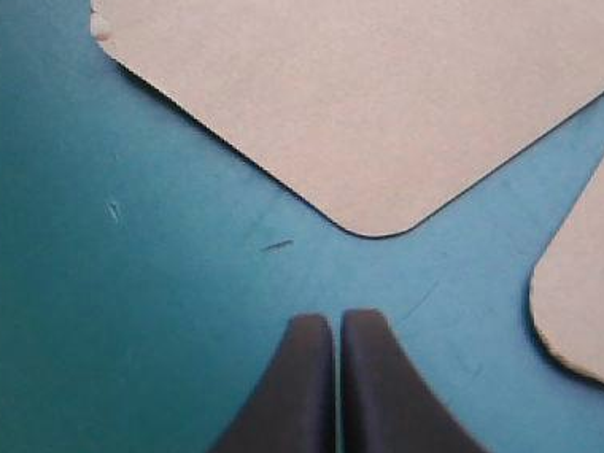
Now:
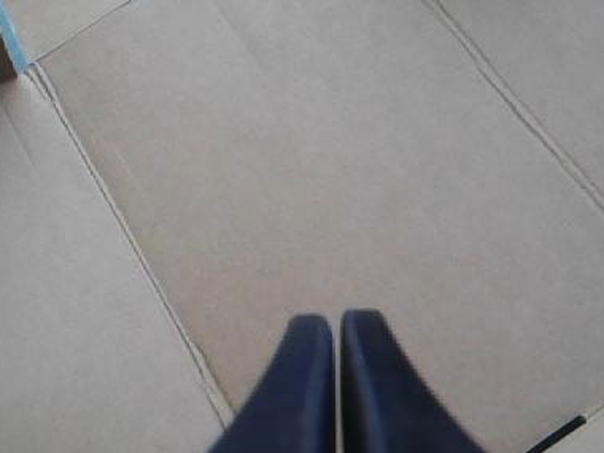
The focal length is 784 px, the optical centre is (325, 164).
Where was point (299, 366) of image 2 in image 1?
on the gripper
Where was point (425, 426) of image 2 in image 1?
on the gripper
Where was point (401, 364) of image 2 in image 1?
on the gripper
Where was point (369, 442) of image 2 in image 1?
on the gripper
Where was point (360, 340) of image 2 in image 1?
on the gripper
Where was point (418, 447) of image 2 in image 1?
on the gripper
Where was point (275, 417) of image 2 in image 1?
on the gripper
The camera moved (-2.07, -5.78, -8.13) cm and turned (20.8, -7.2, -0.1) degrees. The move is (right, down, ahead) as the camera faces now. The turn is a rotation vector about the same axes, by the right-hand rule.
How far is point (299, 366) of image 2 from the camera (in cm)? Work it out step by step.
In image 1: it moves with the camera, so can't triangulate
Depth ≈ 9.8 cm
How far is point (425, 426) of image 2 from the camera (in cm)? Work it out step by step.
In image 1: it moves with the camera, so can't triangulate
Depth ≈ 8.4 cm
